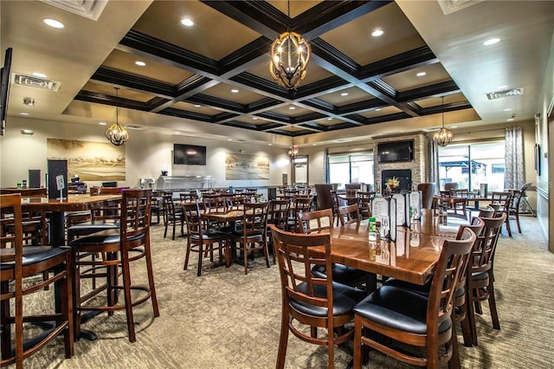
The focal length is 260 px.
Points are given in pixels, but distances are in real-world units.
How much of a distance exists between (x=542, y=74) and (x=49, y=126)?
10808mm

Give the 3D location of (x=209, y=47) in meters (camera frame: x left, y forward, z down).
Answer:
(1.09, 4.31, -2.24)

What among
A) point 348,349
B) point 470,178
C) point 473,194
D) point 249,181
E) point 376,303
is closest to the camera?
point 376,303

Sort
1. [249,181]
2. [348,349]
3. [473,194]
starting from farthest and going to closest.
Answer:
[249,181] > [473,194] > [348,349]

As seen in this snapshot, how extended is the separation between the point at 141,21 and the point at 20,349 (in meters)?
3.78

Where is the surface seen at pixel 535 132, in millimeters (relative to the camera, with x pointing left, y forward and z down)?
(-7550, 7723, -1530)

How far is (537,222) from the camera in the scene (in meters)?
6.90

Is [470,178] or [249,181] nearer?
[470,178]

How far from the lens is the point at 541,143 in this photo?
5969mm

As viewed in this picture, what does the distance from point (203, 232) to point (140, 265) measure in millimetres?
1102

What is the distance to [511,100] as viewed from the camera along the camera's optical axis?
19.5 ft

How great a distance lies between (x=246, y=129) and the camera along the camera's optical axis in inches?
404

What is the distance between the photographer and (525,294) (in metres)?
2.82

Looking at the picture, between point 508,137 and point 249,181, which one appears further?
point 249,181

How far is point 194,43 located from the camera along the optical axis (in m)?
4.21

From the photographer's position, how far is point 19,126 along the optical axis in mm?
6621

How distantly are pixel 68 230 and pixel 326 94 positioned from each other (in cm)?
621

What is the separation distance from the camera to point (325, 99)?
24.3 feet

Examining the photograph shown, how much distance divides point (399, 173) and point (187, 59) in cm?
842

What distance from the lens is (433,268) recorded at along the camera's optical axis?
1377 millimetres

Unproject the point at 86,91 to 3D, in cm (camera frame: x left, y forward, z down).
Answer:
(460, 637, -224)

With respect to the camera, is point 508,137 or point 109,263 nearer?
point 109,263

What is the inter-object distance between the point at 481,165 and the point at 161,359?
10933mm
